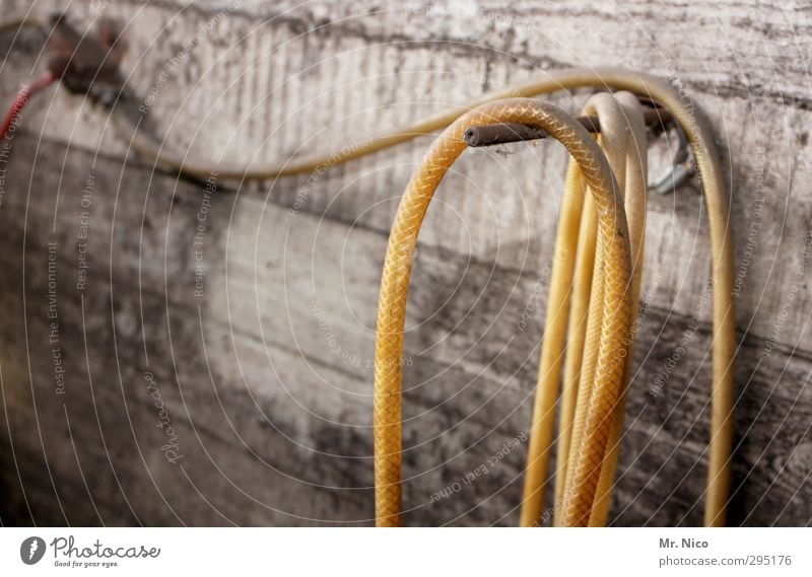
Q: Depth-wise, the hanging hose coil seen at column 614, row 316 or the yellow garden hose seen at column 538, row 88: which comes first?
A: The hanging hose coil, it seems.
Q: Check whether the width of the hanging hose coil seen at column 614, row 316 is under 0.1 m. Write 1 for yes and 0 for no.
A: 0
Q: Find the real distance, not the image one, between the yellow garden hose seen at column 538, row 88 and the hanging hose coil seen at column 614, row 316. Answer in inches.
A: Around 8.7 in, point to point.
